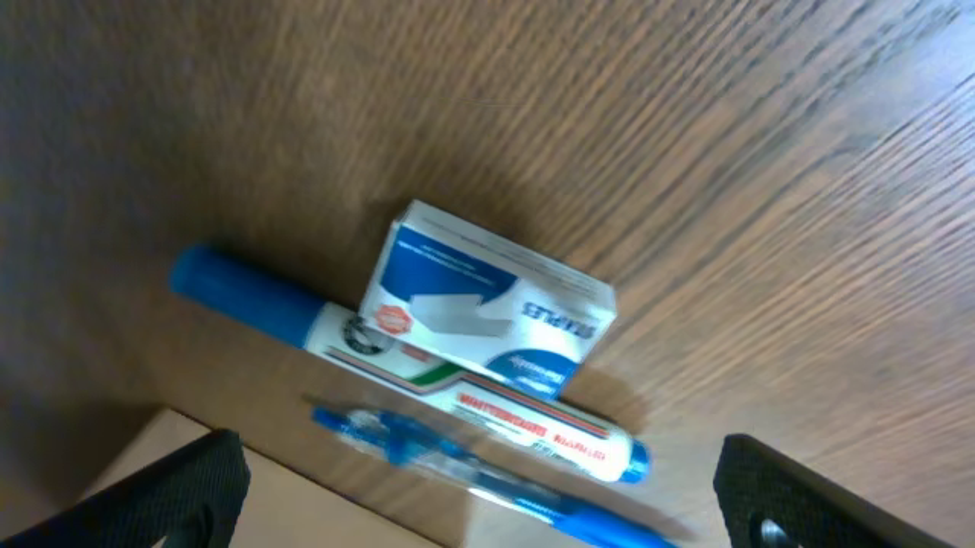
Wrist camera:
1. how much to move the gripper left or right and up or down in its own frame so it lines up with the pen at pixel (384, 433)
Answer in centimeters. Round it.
It's 3 cm left and 4 cm down.
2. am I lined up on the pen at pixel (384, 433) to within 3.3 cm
nope
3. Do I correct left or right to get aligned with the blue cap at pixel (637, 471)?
Right, as far as I can tell.
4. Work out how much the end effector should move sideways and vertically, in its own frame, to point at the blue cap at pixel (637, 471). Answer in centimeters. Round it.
You'd move 4 cm right and 4 cm down.
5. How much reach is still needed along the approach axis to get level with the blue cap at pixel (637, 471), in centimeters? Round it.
The blue cap at pixel (637, 471): 3 cm.
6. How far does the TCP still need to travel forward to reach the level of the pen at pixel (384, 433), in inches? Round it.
2 in or so.
